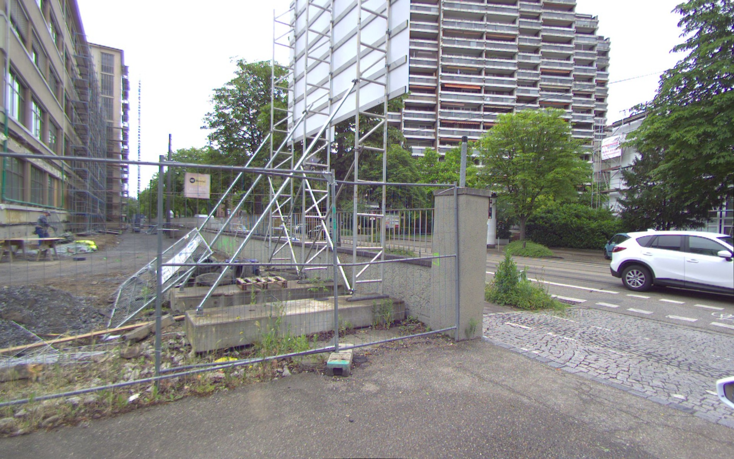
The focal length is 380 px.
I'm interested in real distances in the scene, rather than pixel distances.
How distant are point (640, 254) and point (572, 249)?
17471mm

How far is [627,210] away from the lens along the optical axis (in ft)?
81.7

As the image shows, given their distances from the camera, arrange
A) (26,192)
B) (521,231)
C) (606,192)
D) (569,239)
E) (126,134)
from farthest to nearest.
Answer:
(126,134) > (606,192) > (521,231) > (569,239) > (26,192)

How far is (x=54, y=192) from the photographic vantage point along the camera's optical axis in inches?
1251

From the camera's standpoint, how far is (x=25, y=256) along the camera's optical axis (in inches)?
560

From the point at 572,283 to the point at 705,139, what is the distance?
440 inches

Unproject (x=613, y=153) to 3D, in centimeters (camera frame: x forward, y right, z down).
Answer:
(3665, 2375, -732)

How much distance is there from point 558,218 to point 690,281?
70.9ft

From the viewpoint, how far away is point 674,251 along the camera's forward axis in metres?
9.84

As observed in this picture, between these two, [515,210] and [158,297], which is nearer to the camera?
[158,297]

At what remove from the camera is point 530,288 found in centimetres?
819

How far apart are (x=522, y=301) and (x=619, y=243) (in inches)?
206

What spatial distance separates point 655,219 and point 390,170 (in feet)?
78.3

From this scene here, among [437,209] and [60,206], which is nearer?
[437,209]

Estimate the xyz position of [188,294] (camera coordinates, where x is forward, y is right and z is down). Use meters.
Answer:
(5.90, -2.85, 0.94)

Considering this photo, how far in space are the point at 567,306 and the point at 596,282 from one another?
417 cm

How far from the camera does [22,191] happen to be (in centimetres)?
2210

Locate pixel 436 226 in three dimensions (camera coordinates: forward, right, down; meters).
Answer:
(5.23, 0.92, -0.08)

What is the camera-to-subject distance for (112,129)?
62.7 m

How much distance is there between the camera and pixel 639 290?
10250 mm

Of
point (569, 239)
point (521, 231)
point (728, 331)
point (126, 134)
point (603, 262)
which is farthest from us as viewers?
point (126, 134)

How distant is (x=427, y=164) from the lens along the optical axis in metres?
53.7

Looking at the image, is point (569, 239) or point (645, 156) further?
point (569, 239)
